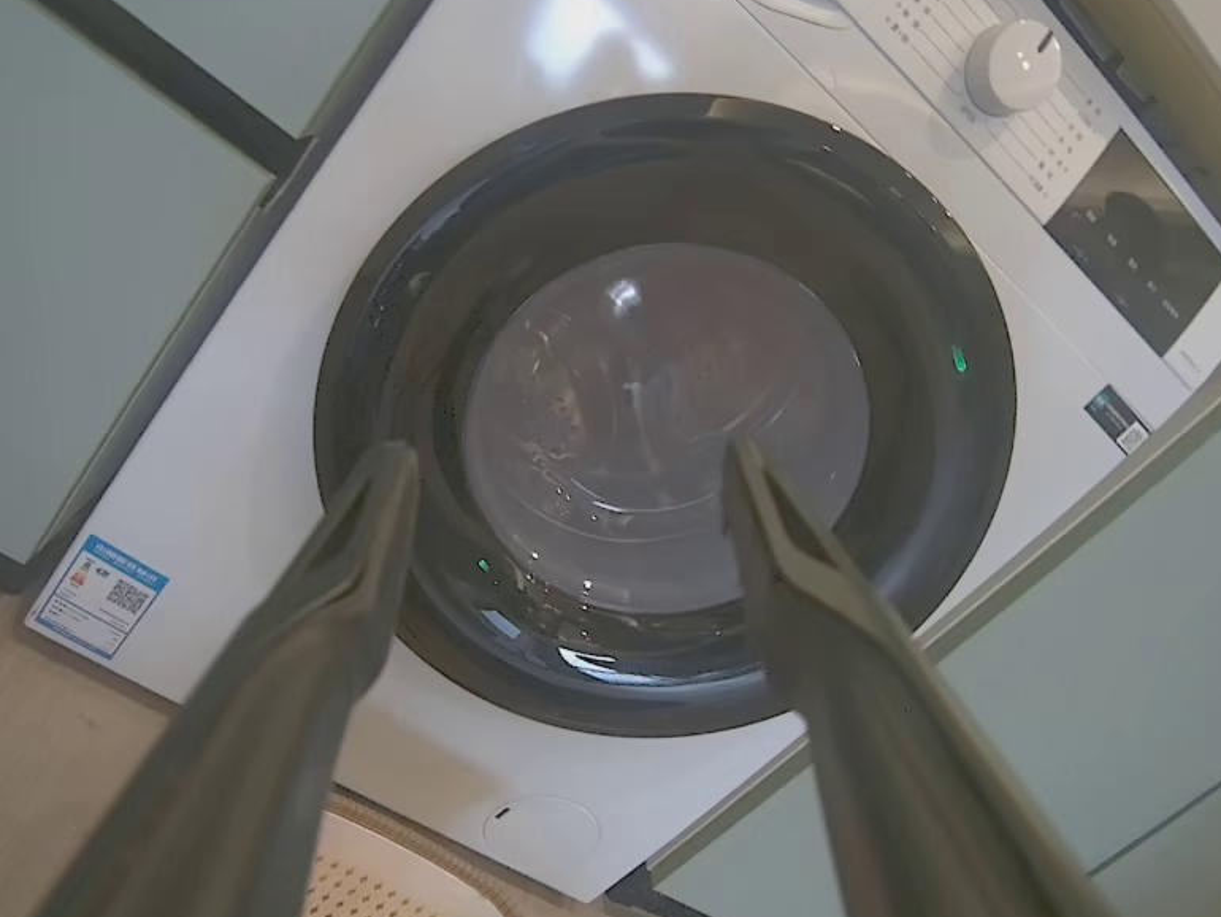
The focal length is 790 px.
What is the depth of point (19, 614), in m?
0.649
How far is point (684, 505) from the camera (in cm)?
60.5
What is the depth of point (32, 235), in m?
0.493
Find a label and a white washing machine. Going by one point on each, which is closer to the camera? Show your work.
Label: at (99, 603), depth: about 61.6 cm
White washing machine: at (692, 218), depth: about 49.2 cm
Comparison: 49.2 < 61.6
Closer to the camera: white washing machine
